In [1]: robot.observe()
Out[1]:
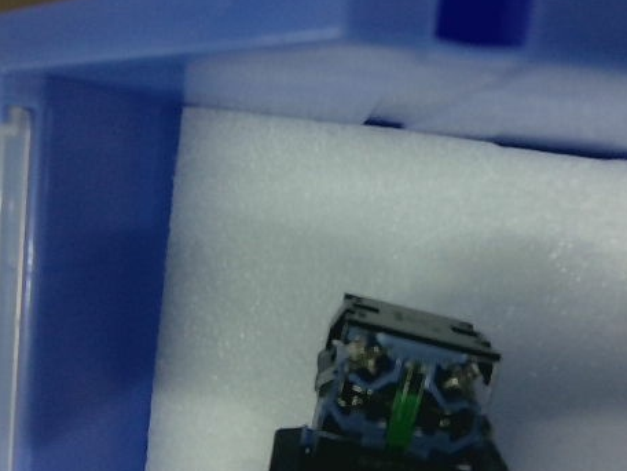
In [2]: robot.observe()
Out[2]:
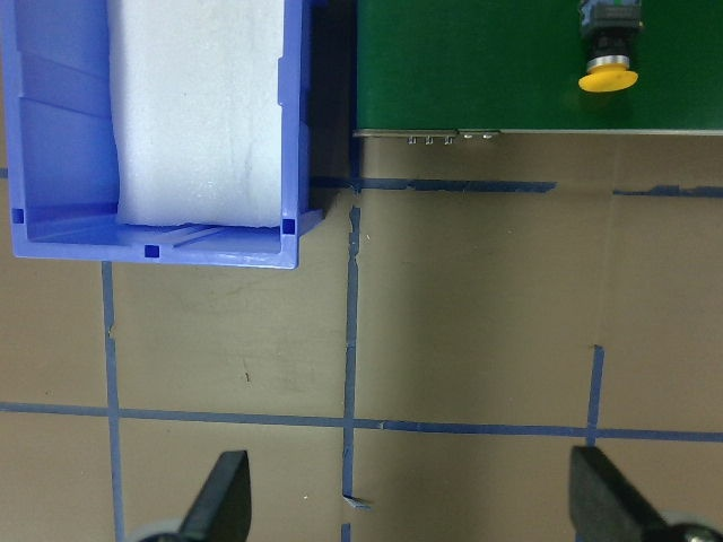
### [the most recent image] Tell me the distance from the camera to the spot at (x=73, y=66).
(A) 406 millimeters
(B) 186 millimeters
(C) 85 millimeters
(A) 406 millimeters

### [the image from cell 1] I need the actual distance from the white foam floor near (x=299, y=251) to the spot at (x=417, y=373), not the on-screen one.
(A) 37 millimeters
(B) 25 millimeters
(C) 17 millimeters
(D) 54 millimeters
(D) 54 millimeters

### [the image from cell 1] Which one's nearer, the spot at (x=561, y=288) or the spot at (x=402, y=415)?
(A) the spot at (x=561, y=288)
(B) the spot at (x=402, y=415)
(B) the spot at (x=402, y=415)

